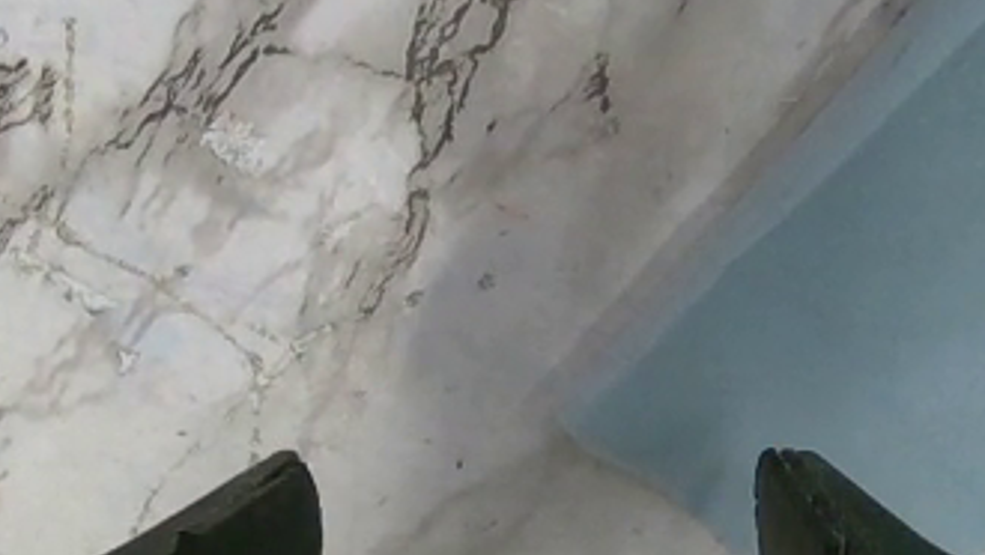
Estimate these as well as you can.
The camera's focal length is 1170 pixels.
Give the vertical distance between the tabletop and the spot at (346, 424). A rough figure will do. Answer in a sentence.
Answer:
It's 0cm up.
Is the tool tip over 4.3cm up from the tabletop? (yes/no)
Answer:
no
